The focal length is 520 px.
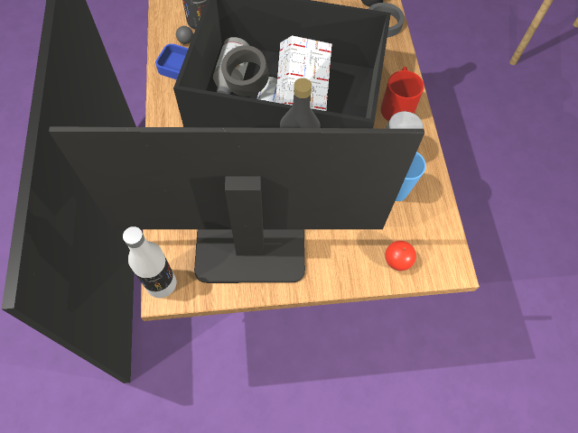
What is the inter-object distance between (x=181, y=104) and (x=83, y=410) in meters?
0.97

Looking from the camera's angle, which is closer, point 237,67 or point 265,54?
point 237,67

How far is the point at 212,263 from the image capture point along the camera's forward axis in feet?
3.42

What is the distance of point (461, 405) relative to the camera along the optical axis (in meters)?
1.53

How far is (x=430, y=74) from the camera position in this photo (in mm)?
2087

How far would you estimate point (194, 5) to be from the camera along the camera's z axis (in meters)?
1.26

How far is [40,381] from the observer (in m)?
1.53

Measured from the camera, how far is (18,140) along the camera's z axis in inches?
74.99

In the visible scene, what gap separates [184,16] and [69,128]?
0.75m

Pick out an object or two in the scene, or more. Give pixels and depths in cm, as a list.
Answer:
- mug (405, 88): 121.8 cm
- box (305, 65): 111.9 cm
- monitor (242, 162): 78.9 cm

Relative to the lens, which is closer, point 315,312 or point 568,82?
point 315,312

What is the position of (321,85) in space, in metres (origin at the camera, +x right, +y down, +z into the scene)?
(0.072, -0.285, 1.137)

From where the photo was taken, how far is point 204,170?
2.647ft

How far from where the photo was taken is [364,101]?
1.24m

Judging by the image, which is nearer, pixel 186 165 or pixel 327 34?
pixel 186 165

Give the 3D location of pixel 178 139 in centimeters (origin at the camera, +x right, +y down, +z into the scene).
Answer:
(-15.5, -10.8, 73.3)

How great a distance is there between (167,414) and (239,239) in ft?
2.57

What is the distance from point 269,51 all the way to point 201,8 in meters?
0.19
